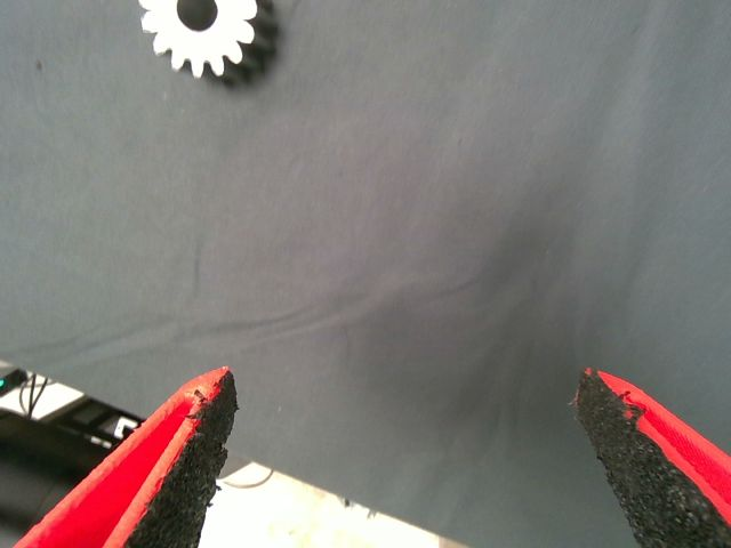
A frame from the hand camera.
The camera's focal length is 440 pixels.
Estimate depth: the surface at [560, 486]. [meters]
0.220 m
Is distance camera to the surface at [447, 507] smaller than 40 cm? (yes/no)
Yes
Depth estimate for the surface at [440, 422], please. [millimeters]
215 mm
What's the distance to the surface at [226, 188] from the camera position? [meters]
0.189 m
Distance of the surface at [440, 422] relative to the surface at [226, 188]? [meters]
0.147 m
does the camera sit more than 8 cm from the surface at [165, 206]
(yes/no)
Yes
